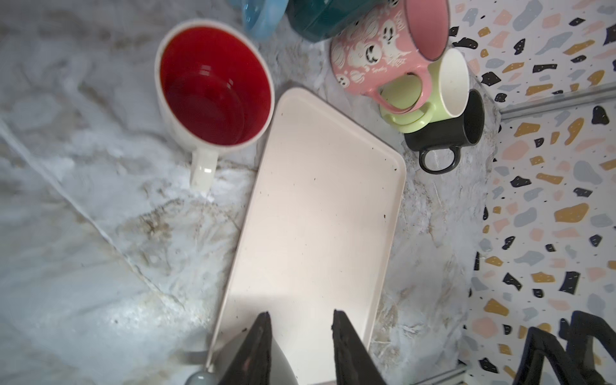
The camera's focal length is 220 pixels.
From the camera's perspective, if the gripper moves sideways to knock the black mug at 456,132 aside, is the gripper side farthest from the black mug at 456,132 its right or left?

left

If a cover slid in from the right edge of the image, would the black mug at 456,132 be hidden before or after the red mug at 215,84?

before

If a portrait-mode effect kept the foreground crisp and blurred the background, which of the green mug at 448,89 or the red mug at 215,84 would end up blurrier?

the green mug

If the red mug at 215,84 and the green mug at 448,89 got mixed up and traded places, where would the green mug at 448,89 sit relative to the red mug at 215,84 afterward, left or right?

left

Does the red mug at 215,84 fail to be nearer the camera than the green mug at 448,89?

no

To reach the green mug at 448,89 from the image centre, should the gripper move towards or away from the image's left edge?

away from

